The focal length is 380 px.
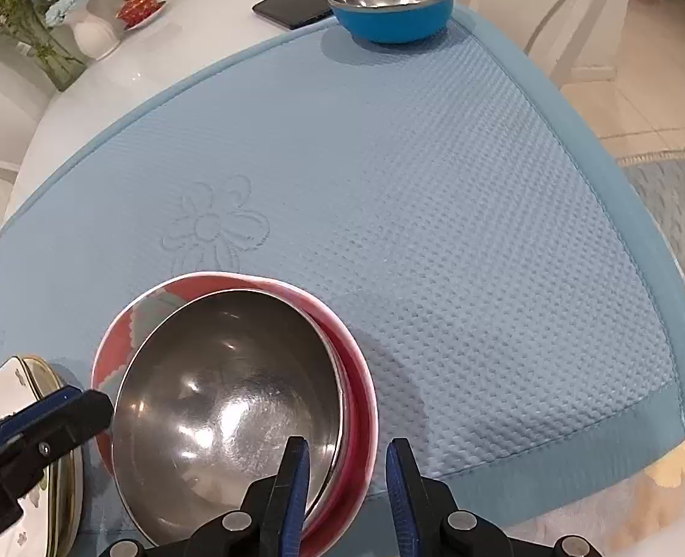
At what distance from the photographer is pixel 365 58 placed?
12.30 inches

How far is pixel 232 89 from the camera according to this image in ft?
1.13

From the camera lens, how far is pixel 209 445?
0.15m

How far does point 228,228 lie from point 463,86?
0.711ft

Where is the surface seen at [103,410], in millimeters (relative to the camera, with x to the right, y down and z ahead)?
(-102, 51, 128)

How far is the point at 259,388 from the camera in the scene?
0.497 feet

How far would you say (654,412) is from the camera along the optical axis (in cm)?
14.3

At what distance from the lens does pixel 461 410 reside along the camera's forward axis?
174 mm

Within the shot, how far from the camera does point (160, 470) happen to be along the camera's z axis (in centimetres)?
14.3

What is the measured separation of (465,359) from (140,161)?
1.169 ft

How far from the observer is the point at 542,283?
190 mm

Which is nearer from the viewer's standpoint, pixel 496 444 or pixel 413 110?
pixel 496 444

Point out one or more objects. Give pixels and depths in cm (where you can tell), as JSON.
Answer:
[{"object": "blue mat", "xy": [460, 197], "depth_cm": 22.6}, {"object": "small red dish", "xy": [143, 5]}, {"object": "black phone", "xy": [293, 8]}, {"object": "steel-lined pink bowl", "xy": [222, 404], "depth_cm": 15.4}]

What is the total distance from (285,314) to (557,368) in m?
0.14

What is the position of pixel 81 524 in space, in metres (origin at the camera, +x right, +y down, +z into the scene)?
(-0.210, 0.179, 0.193)

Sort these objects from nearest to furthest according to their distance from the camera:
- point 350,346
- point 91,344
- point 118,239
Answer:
1. point 350,346
2. point 91,344
3. point 118,239

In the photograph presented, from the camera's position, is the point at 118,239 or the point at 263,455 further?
the point at 118,239

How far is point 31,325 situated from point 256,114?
0.32m
